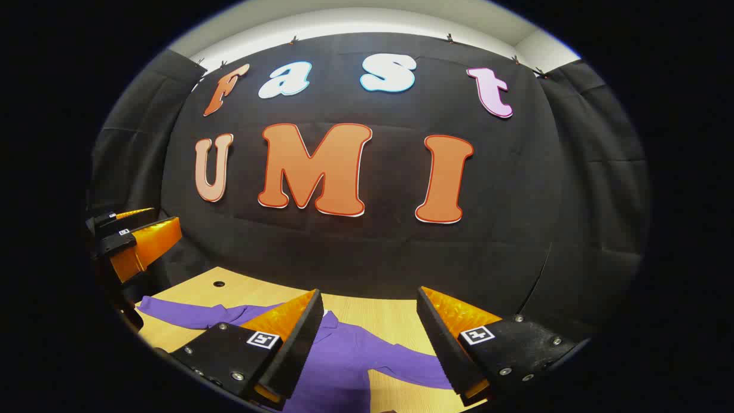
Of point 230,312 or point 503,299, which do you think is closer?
point 230,312

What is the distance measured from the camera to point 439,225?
0.579 metres

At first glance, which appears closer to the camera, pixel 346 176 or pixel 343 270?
pixel 346 176

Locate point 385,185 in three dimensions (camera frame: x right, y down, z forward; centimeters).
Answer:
(5.4, -6.8, 54.9)

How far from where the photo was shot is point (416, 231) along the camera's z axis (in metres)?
0.589

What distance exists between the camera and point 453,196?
0.547m

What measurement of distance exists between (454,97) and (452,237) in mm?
526

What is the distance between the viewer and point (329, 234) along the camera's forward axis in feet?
1.985

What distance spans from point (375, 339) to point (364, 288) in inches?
10.34

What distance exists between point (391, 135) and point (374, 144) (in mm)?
57

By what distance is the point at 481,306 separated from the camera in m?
0.653

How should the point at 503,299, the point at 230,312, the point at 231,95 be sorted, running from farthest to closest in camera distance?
the point at 503,299, the point at 231,95, the point at 230,312

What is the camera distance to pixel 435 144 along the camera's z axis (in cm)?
50.6

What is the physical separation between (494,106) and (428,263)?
684mm

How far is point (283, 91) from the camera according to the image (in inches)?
20.03

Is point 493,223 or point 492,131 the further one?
point 493,223

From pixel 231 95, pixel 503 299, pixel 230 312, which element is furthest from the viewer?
pixel 503 299

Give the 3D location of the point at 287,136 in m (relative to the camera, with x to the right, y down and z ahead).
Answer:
(-0.243, -0.245, 0.521)

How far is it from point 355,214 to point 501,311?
2.859ft

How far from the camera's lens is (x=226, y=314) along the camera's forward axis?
1.253 feet

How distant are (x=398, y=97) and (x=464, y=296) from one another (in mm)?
884

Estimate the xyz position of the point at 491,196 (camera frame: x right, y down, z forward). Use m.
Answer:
(0.413, -0.038, 0.543)

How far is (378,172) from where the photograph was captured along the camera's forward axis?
538 millimetres
